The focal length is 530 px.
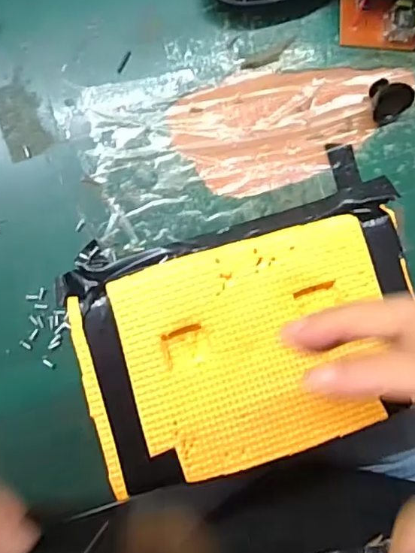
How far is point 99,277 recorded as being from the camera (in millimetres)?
302

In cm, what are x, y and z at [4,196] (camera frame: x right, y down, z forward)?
(-11.8, -4.6, 30.7)

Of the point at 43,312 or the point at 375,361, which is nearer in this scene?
the point at 375,361

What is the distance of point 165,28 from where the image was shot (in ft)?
1.026

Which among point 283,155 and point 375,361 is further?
point 283,155

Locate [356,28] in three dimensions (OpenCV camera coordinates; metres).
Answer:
(0.092, -0.154, 0.319)

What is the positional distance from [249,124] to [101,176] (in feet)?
0.310

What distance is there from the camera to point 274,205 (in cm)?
31.3

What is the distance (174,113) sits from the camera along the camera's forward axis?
312 mm

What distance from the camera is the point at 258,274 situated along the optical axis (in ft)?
0.966

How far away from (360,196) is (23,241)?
20.1cm

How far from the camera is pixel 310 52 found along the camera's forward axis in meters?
0.319

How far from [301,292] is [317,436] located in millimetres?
81

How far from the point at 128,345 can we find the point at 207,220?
3.34 inches

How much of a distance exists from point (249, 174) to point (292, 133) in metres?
0.037

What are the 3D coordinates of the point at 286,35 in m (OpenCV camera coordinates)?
(0.049, -0.148, 0.317)

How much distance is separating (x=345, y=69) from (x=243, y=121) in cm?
7.3

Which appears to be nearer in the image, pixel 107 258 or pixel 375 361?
pixel 375 361

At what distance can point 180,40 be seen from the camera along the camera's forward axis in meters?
0.313

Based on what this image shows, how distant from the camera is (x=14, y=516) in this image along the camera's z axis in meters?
0.182

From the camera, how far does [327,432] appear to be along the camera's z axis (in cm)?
29.4
